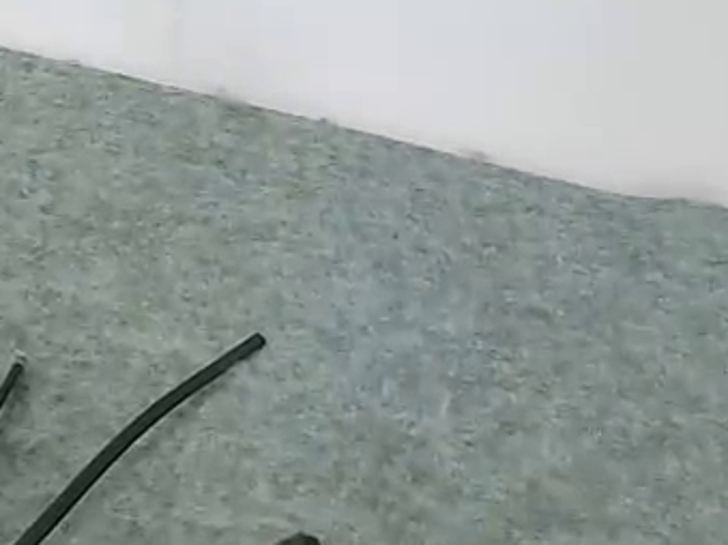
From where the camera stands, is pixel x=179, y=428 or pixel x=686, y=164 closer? pixel x=179, y=428
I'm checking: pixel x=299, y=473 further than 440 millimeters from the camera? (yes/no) no
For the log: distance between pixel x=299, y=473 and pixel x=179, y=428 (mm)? 45
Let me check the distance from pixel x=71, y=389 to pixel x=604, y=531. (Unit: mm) 190
